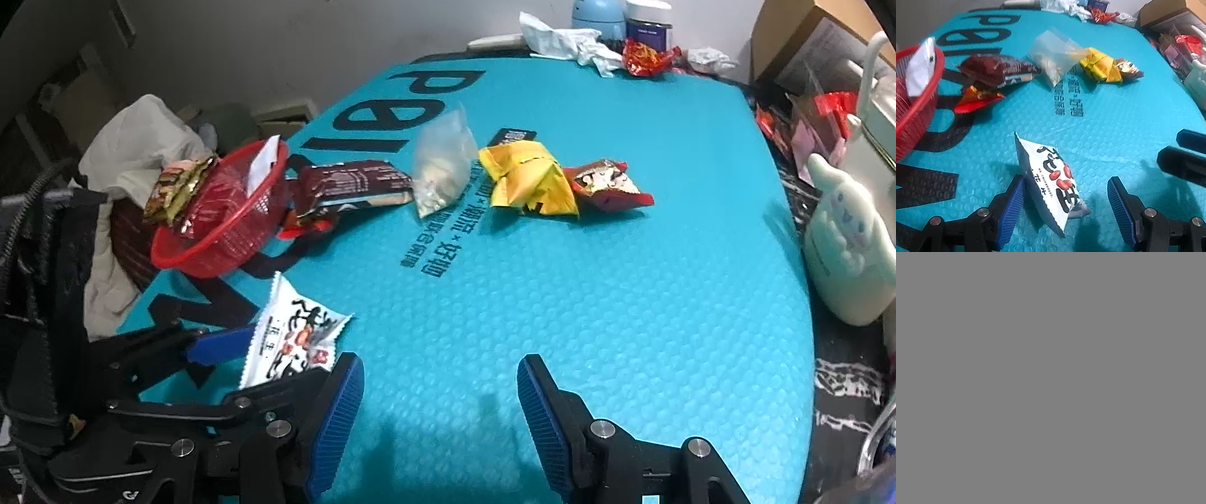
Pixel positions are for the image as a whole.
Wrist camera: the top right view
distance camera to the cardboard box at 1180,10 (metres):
0.288
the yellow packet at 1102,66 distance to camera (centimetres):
21.3
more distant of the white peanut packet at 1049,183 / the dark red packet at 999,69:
dark red packet
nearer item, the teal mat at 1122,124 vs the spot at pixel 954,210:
spot at pixel 954,210
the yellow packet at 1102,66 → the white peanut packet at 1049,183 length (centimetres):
17.3
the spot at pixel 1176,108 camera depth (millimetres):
228
